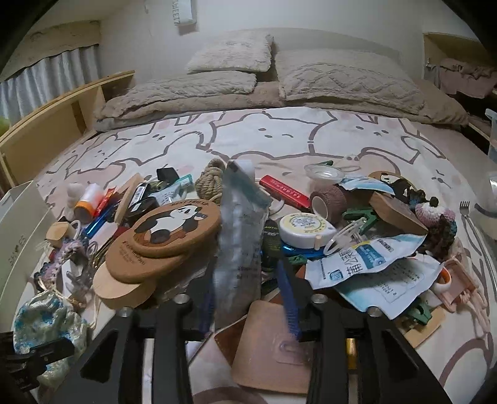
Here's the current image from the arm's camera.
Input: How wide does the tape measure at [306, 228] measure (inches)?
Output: 2.2
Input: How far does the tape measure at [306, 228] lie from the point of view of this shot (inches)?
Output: 7.0
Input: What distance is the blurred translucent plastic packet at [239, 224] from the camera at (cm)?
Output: 10.7
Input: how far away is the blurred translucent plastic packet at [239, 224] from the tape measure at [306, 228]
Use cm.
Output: 9.3
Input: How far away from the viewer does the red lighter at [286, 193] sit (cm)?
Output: 23.9
